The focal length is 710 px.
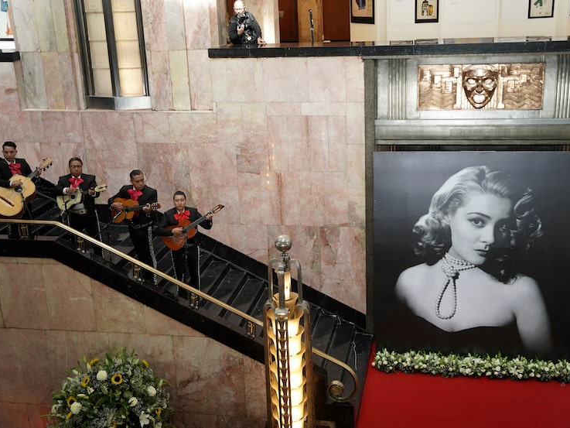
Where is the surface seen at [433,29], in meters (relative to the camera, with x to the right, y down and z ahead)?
(3.33, -4.14, 15.80)

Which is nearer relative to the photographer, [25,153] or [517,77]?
[517,77]

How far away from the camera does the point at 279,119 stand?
36.0 ft

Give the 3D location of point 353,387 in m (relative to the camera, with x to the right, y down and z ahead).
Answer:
(0.97, 2.43, 9.91)

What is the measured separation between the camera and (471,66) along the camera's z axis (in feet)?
33.8

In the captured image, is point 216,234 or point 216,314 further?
point 216,234

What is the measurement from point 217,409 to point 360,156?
4324 millimetres

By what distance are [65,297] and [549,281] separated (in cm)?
715

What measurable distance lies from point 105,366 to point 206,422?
181 cm

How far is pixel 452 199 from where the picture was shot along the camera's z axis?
1058 cm

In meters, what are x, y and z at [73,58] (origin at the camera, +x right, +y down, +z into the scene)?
(-3.55, -2.61, 11.94)

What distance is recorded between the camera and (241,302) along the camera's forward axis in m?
11.0

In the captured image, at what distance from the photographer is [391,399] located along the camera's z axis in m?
10.1

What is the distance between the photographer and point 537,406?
9.84 metres

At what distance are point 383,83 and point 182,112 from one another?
3253 mm

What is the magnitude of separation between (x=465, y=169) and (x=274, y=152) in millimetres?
2943

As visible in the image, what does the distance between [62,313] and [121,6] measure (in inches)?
201

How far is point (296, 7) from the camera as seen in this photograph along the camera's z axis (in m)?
16.2

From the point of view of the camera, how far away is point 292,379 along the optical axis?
591cm

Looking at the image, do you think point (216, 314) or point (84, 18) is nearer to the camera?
point (216, 314)

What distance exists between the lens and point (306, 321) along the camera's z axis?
5.88 meters
